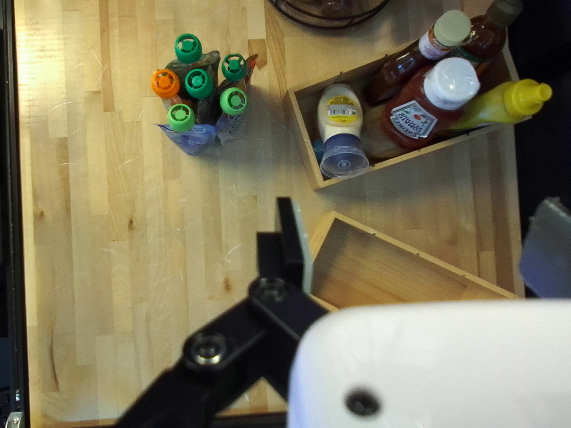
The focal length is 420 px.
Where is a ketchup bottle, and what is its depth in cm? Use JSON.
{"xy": [421, 112], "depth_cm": 50.0}
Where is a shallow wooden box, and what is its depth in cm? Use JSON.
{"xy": [302, 95], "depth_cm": 60.6}
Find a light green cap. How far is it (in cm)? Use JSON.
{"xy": [181, 115], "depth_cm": 48.8}
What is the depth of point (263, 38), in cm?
64.5
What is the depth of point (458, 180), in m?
0.649
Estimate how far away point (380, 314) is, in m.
0.078
